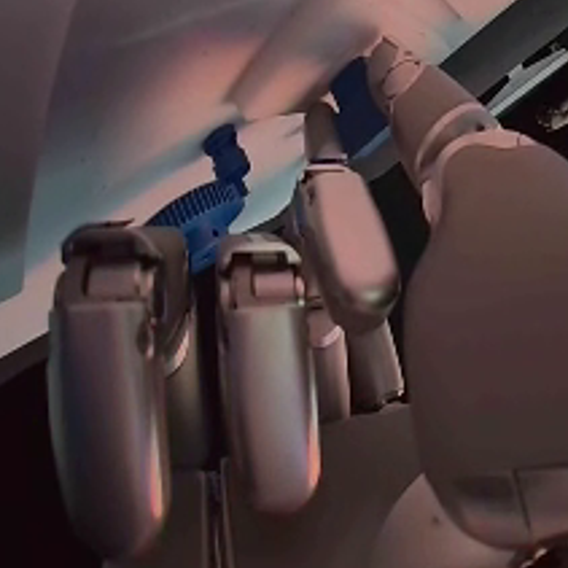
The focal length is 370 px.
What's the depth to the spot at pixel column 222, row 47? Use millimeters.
90mm

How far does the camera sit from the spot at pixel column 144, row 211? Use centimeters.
15.5cm

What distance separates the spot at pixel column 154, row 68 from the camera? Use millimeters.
82mm

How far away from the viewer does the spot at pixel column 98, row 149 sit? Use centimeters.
9.6cm

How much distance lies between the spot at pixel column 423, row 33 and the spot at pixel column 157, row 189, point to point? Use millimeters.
131mm

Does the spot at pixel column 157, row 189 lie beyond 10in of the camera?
no

